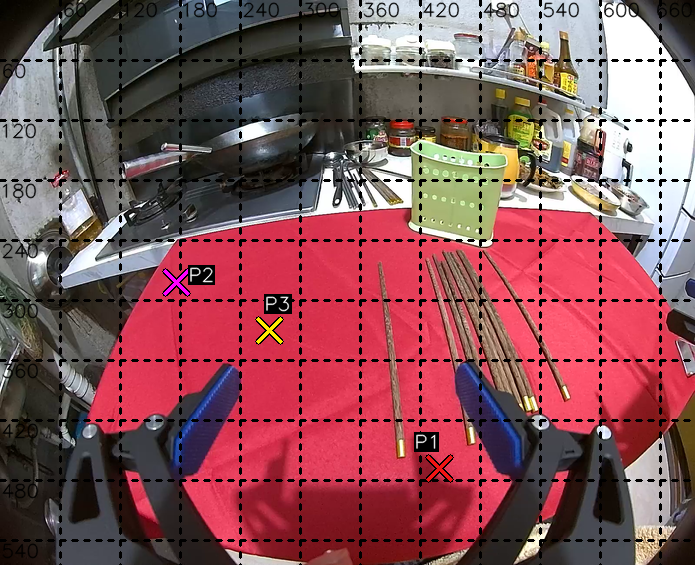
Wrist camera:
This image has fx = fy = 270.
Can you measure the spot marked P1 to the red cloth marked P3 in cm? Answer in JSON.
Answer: {"answer_cm": 22.9}
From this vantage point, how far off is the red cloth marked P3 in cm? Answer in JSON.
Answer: {"answer_cm": 29.8}
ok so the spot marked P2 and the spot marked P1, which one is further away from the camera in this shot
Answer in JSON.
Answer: {"answer": "spot marked P2"}
